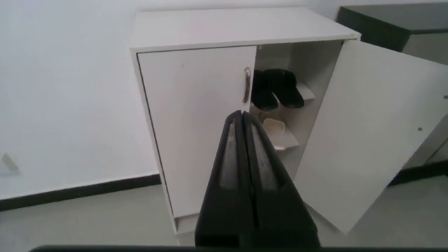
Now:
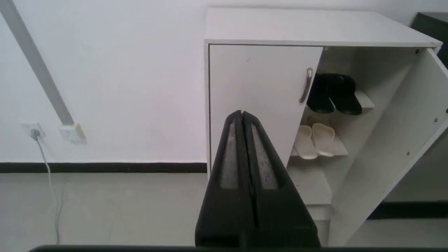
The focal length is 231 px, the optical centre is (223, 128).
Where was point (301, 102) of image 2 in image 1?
[244, 102]
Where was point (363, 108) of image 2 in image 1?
[305, 100]
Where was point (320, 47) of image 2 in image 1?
[254, 47]
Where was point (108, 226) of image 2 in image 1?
out of view
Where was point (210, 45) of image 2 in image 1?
[138, 54]
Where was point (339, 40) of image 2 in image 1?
[270, 37]
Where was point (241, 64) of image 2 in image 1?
[176, 70]
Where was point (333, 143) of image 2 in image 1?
[284, 136]
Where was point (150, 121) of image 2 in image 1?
[93, 139]
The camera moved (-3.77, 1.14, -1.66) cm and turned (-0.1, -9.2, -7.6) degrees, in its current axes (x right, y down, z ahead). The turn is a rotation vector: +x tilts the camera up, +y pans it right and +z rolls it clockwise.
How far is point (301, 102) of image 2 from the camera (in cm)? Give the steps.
Match in image 1: (244, 102)
Lens distortion: small
Without the rotation = (244, 102) rotated by (0.1, 9.2, 7.6) degrees = (286, 106)
Parallax in x = 286 - 301 = -15 px
Pixels from centre = 286 - 223 = 63 px
Depth = (focal length * move right - pixels from centre * move ahead) / parallax = (231 * (-3.77) - 63 * (-1.66)) / (-15) = (-870.87 - (-104.58)) / (-15) = -766.29 / (-15) = 51.1 cm
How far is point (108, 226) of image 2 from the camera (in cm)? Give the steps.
Match in image 1: out of view, so can't triangulate
Depth by eye: about 84.6 cm
